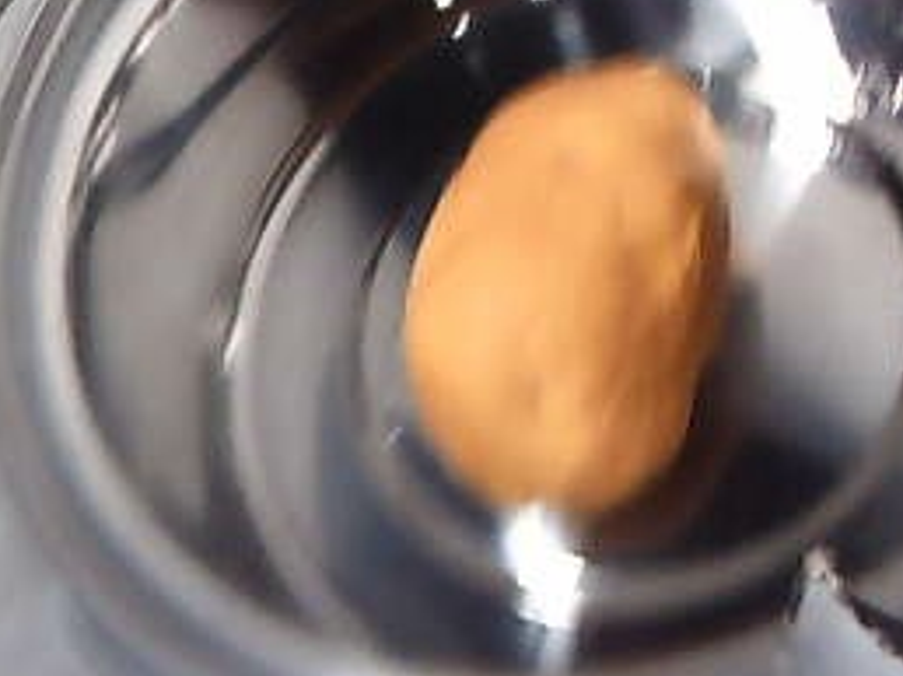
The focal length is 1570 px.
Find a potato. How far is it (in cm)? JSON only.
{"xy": [565, 299], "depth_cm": 30.0}
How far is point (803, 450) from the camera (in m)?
0.333
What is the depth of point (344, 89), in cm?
38.4
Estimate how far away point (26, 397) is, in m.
0.307
